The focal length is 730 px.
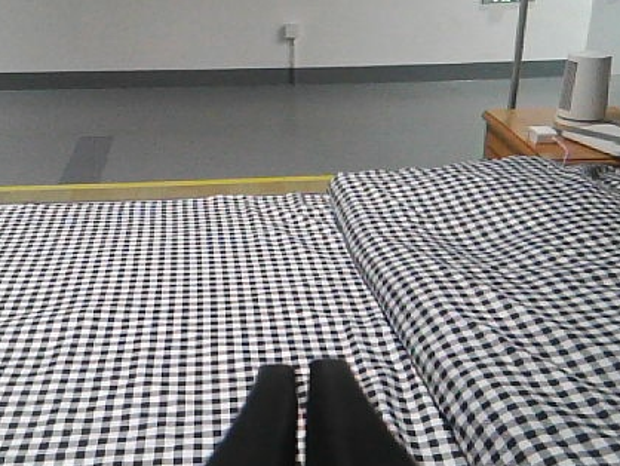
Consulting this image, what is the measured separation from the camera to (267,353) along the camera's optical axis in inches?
36.05

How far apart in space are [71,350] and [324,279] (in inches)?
14.90

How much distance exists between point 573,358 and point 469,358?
0.11 m

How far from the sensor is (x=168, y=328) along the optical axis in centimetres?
96.7

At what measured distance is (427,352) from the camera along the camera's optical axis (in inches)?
34.80

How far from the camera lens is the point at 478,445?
0.74 metres

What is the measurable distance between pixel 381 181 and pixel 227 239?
33.5cm

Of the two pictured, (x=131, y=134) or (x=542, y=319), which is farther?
(x=131, y=134)

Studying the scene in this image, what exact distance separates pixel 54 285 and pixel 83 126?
294.9 cm

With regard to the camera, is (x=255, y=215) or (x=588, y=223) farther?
(x=255, y=215)

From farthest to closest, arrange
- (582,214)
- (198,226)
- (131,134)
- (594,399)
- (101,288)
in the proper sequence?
(131,134), (198,226), (582,214), (101,288), (594,399)

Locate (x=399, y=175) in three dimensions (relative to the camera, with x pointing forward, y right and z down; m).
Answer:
(1.418, 0.174, -0.111)

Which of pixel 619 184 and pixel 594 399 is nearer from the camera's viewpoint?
pixel 594 399

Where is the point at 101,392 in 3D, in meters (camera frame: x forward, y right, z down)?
(0.838, -0.238, 0.182)

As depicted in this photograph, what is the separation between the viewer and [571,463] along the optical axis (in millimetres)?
657

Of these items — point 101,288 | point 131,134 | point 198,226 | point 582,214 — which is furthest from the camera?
point 131,134

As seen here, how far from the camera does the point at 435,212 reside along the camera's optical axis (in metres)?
1.26

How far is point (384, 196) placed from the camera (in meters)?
1.33

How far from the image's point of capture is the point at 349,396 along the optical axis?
0.339 ft

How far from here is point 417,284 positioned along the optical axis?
101.0 centimetres

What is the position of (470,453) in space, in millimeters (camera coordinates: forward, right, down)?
(744, 162, 222)

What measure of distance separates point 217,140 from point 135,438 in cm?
297.7

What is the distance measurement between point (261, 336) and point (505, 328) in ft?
1.00
